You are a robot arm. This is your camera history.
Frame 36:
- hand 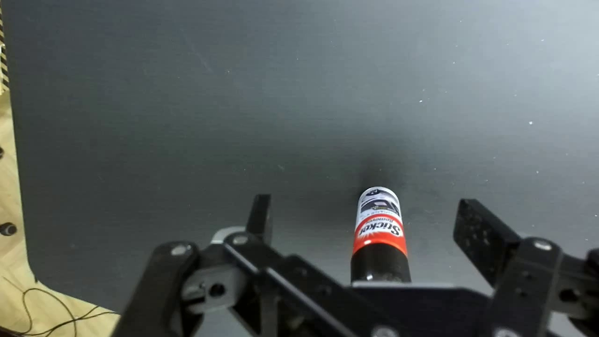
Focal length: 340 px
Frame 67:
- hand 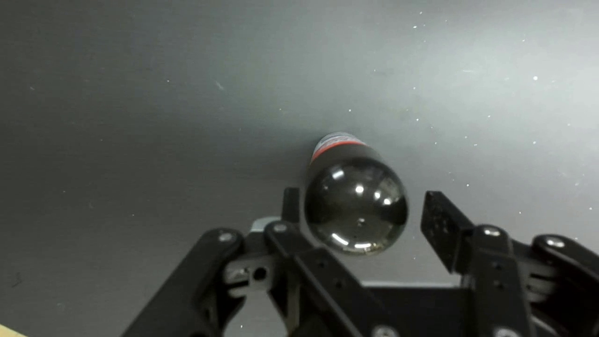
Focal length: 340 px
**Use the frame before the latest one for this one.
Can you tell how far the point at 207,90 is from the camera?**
Approx. 44.7 centimetres

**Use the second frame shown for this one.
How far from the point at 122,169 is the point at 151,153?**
Approx. 3.7 centimetres

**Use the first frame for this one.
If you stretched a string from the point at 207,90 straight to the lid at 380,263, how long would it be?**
Approx. 30.5 centimetres

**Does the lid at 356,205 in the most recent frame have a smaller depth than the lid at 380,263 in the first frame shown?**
Yes

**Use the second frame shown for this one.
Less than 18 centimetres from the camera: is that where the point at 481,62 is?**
No

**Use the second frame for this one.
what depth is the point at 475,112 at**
Approx. 32.6 centimetres

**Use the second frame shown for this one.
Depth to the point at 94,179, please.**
Approx. 36.2 centimetres

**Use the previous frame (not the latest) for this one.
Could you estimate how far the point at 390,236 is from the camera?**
Approx. 33.5 centimetres

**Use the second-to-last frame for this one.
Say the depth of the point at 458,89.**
Approx. 38.7 centimetres

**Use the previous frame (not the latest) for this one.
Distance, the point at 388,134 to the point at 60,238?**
Approx. 56.7 centimetres

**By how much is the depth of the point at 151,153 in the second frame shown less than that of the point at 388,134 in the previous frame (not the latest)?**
6.5 centimetres

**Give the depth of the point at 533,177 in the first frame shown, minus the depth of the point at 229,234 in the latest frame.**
28.7 centimetres

